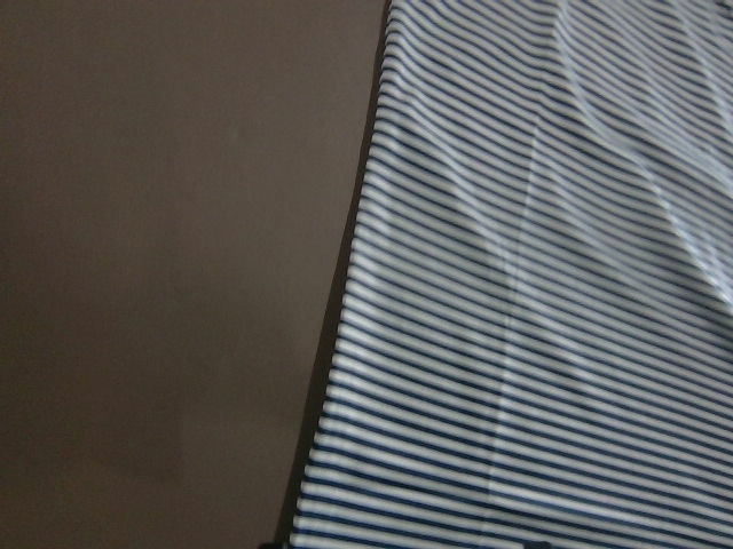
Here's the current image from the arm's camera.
Depth estimate for point (664, 501), please. I need it in centimeters.
about 27.8 centimetres
Which is nearer to us in this shot, point (671, 160) or point (150, 334)?
point (150, 334)
Let me check the distance from point (125, 203) to point (580, 392). I need it in centimeters.
about 22.3 centimetres
How much distance lies between point (580, 376) and point (506, 483), point to point? I need it in centimeters.
about 6.5 centimetres
Estimate the camera's range to point (580, 392). I need it in centimeters.
about 26.4 centimetres
Does the camera see point (506, 483) at a greater distance than point (125, 203)? (yes/no)
yes
What's the camera depth reading for point (580, 376)? I need it in centimeters.
about 26.5 centimetres
